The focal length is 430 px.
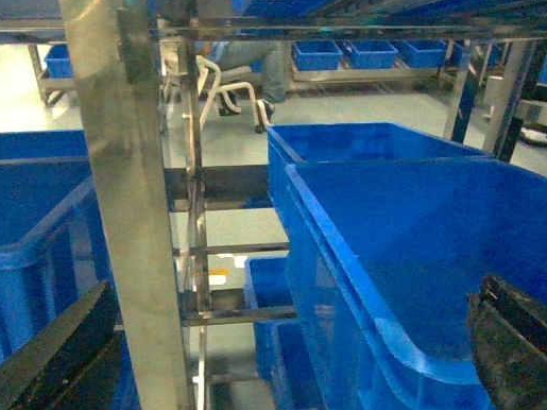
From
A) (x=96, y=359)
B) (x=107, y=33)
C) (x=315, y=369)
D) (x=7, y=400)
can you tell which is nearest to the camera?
(x=7, y=400)

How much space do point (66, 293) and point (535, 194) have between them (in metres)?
0.592

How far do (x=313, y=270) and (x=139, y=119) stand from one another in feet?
0.893

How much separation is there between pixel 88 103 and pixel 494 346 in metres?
0.196

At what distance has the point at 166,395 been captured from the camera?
1.054 feet

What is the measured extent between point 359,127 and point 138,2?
2.963 feet

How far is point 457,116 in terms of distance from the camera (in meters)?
1.026

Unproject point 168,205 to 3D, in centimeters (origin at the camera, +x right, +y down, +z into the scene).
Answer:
(-6.1, 0.0, 24.5)

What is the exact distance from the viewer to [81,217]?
465mm

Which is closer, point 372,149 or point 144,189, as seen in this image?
point 144,189

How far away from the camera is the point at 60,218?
406 millimetres

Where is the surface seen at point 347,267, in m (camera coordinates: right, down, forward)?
(0.056, 0.047, 0.330)

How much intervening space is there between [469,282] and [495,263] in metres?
0.069

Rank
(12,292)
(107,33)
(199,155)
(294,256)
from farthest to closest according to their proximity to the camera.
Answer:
(199,155) → (294,256) → (12,292) → (107,33)

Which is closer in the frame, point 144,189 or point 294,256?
point 144,189

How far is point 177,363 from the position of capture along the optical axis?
0.305 m

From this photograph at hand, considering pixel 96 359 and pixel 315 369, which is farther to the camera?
pixel 315 369

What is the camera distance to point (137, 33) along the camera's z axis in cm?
19.6

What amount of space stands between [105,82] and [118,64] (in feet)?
0.036

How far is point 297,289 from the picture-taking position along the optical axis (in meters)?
0.540

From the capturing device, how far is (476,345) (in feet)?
0.337

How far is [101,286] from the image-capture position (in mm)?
94

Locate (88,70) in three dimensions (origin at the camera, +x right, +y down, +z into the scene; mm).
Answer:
(-88, -64, 200)
